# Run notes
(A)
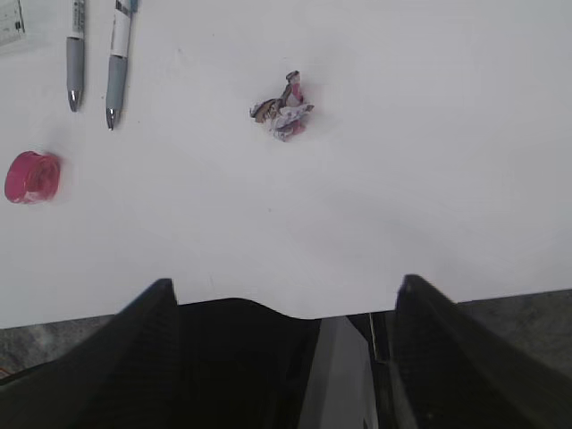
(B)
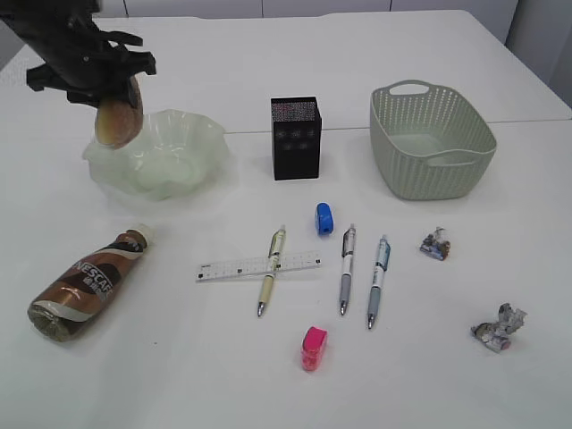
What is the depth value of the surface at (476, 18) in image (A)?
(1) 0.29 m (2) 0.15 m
1

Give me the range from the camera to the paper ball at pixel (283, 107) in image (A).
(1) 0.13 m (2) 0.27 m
2

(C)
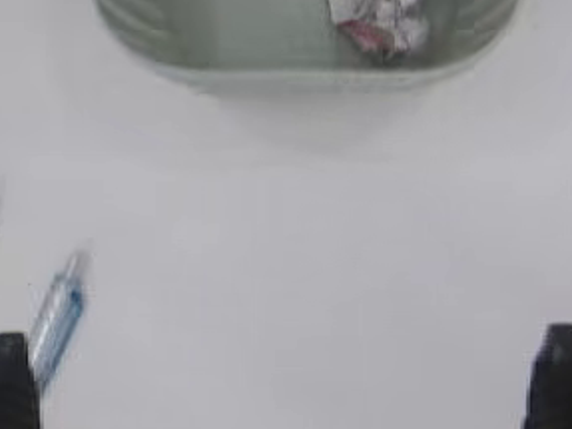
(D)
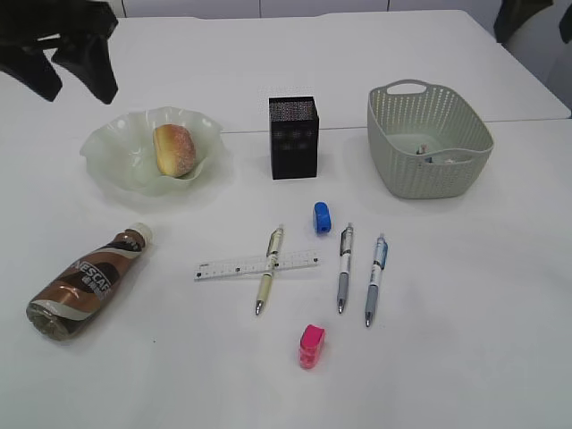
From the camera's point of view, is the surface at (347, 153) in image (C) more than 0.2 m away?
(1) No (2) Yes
2

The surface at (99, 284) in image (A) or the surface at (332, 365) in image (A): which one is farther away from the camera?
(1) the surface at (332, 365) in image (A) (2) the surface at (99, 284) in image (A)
1

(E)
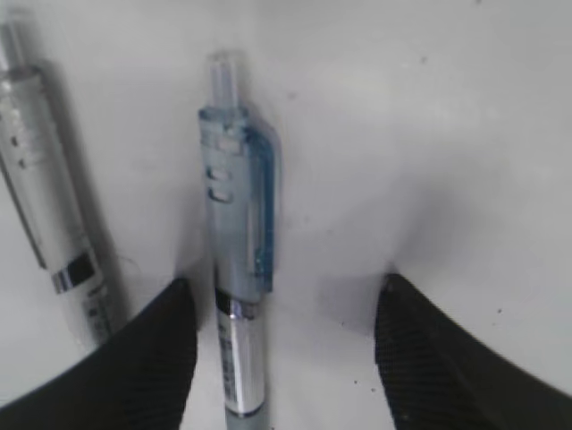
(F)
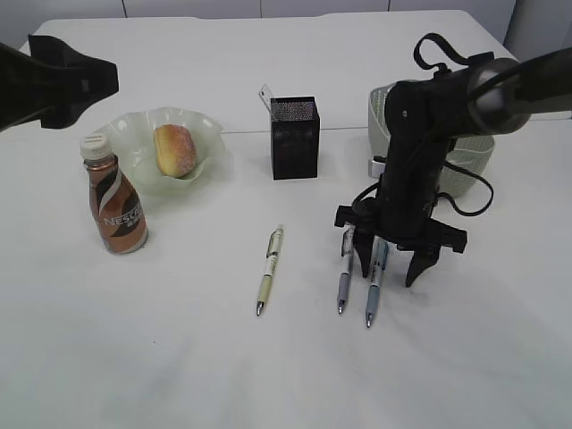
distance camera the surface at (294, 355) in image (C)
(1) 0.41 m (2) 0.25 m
1

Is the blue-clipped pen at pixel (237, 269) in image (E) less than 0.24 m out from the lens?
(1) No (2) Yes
2

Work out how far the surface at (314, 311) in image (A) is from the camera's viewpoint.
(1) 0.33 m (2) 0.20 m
1

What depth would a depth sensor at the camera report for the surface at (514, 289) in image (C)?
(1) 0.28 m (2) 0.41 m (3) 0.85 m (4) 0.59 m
2

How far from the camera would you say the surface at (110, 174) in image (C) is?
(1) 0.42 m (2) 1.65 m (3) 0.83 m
1

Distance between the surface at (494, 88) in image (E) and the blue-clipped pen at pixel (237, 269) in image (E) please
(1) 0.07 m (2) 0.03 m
1

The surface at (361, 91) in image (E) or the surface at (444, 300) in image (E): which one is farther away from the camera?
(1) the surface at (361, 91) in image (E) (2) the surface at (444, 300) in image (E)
2

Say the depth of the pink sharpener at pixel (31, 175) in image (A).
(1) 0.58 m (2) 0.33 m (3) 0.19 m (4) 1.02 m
2

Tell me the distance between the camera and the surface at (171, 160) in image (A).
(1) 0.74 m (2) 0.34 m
2

